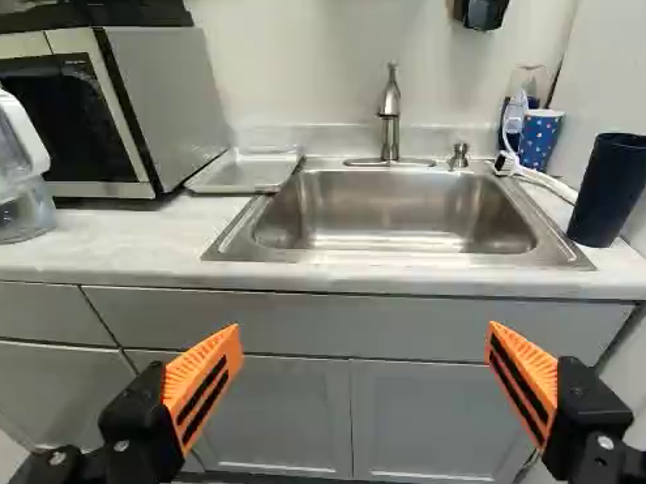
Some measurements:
Q1. Is the distance from the camera to the surface at (x=623, y=482) greater than the distance to the steel sink at pixel (x=394, y=214)? Yes or no?
A1. No

Q2. How much extra distance from the camera does the surface at (x=72, y=240) have compared with the surface at (x=569, y=382), in cm? Reply in plain English.
A2. Depth difference is 52.3 centimetres.

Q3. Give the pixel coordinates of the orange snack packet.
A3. This photo doesn't show any orange snack packet.

